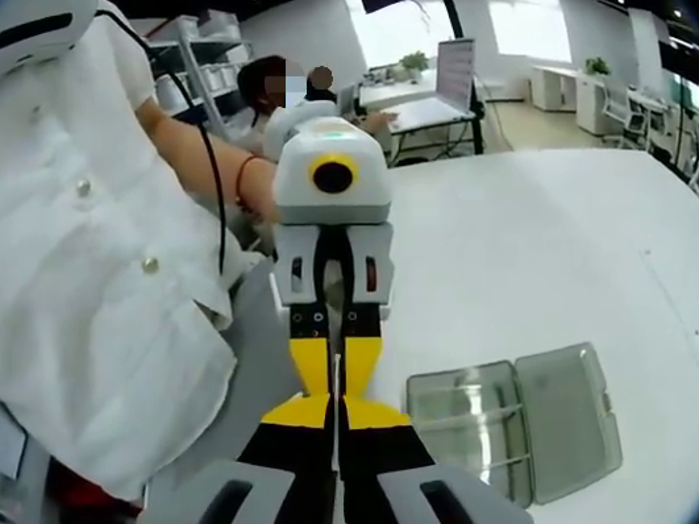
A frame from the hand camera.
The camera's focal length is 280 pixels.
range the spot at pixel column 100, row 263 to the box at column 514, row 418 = 15 inches.
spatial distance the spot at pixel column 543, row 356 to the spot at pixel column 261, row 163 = 14 inches.
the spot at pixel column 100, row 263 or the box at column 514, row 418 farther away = The box at column 514, row 418.
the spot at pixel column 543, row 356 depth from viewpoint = 9 inches.
